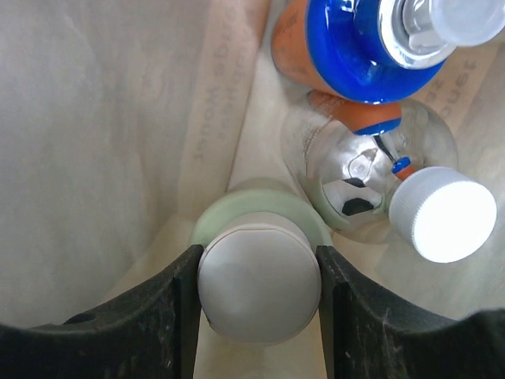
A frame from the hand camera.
- In this image, how far are the gripper's fingertips from the white cap at 441,211? Give it in centimetres.
- about 7.4 cm
